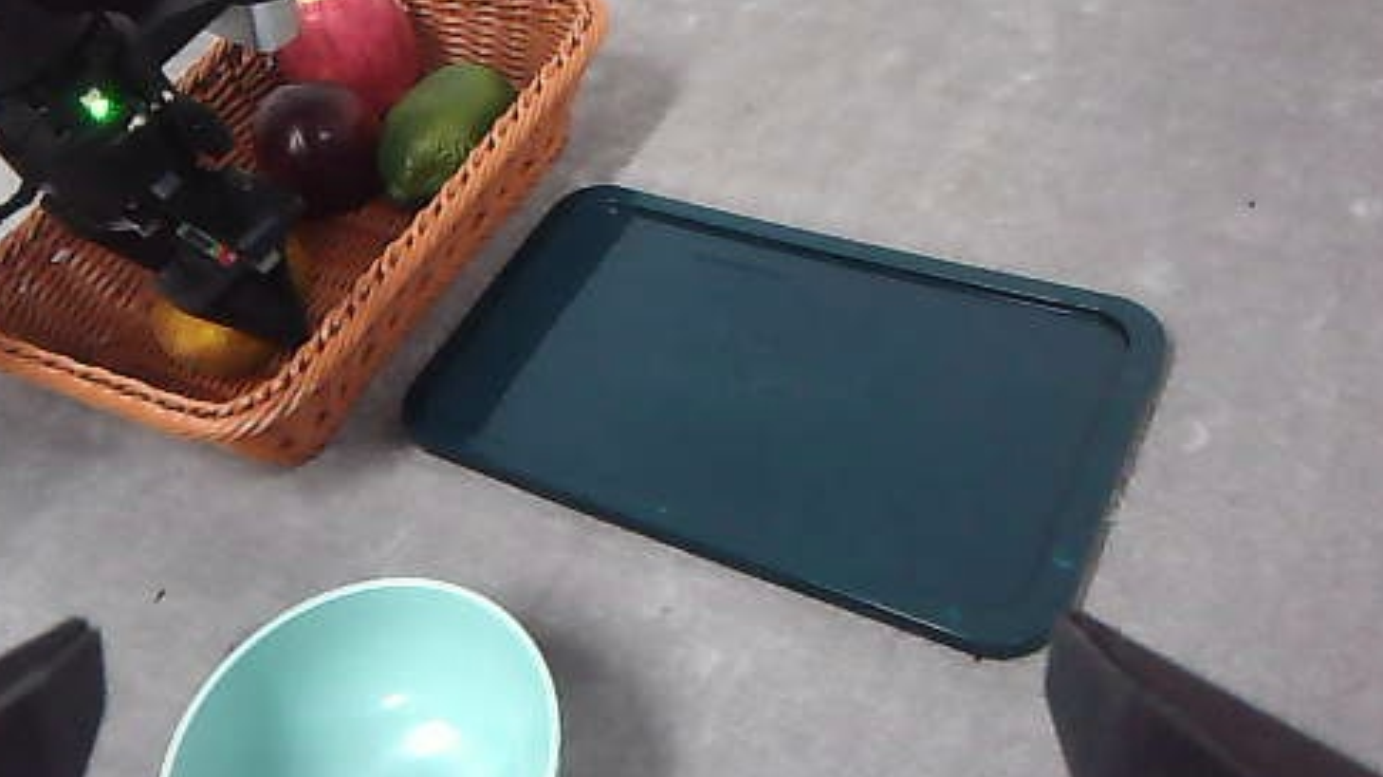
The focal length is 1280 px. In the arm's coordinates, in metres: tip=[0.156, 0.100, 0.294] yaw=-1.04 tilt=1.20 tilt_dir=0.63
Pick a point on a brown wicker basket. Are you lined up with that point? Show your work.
Brown wicker basket: at (388, 283)
Where the gripper would land if lowered vertically: below the image
Error right in the image ≈ -0.122 m
Error up in the image ≈ 0.313 m
Image right, in the arm's axes = (cos(yaw), sin(yaw)) = (cos(-1.04), sin(-1.04)) = (0.506, -0.862)
Image up, in the arm's axes = (-sin(yaw), cos(yaw)) = (0.862, 0.506)
Move = error right * image right + error up * image up = -0.122 * (0.506, -0.862) + 0.313 * (0.862, 0.506) = (0.208, 0.264) m
New position = tip + move = (0.156, 0.100) + (0.208, 0.264) = (0.364, 0.364) m
Distance to move = sqrt(0.208^2 + 0.264^2) = 0.336 m
Lined up (within 0.02 m)? 0.336 >= 0.02, so no
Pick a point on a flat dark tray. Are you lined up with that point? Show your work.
Flat dark tray: at (795, 411)
Where the gripper would land if lowered vertically: below the image
Error right in the image ≈ 0.023 m
Error up in the image ≈ 0.269 m
Image right, in the arm's axes = (cos(yaw), sin(yaw)) = (cos(-1.04), sin(-1.04)) = (0.506, -0.862)
Image up, in the arm's axes = (-sin(yaw), cos(yaw)) = (0.862, 0.506)
Move = error right * image right + error up * image up = 0.023 * (0.506, -0.862) + 0.269 * (0.862, 0.506) = (0.244, 0.116) m
New position = tip + move = (0.156, 0.100) + (0.244, 0.116) = (0.400, 0.216) m
Distance to move = sqrt(0.244^2 + 0.116^2) = 0.270 m
Lined up (within 0.02 m)? 0.270 >= 0.02, so no
